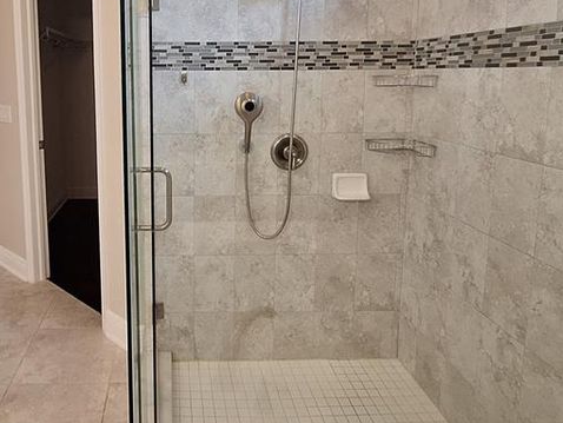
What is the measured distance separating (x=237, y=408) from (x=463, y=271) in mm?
1051

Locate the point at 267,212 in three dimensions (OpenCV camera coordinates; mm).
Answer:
(-86, -8, 2198)

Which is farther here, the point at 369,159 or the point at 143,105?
the point at 369,159

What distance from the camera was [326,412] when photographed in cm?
207

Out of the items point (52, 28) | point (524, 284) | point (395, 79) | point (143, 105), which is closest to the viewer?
point (143, 105)

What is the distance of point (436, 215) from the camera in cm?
218

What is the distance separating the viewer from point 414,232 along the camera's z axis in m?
2.31

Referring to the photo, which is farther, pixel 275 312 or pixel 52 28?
pixel 52 28

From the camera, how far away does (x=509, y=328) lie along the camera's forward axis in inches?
74.3

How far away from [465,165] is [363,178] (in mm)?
414

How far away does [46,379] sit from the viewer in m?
1.98

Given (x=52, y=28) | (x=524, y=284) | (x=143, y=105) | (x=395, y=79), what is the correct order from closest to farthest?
(x=143, y=105)
(x=524, y=284)
(x=395, y=79)
(x=52, y=28)

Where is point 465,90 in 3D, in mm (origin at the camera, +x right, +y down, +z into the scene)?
(680, -490, 1933)

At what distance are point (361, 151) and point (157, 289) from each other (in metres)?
1.11

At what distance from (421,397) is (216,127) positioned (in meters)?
1.44

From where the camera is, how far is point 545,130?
1649 millimetres

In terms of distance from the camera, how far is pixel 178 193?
6.78ft

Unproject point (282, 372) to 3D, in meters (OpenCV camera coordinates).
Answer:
(-0.04, 0.72, 2.29)

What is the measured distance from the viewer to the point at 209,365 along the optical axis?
2224 mm

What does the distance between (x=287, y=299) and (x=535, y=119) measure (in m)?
1.25

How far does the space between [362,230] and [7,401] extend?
5.68ft

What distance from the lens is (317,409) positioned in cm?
209
